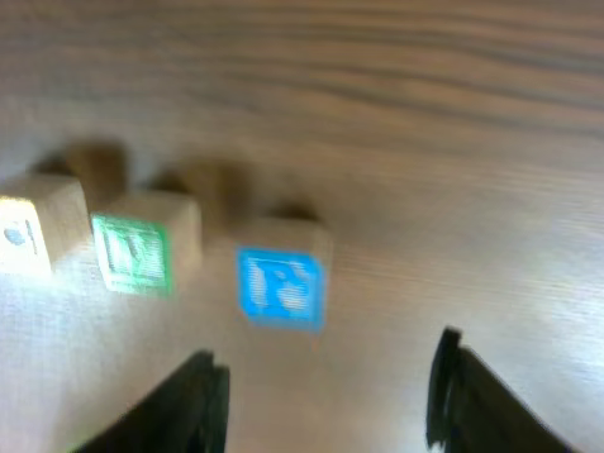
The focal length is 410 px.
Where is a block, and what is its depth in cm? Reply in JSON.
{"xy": [28, 210], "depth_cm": 15.7}
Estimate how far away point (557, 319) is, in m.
0.181
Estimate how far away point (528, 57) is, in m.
0.140
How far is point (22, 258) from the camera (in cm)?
16.8
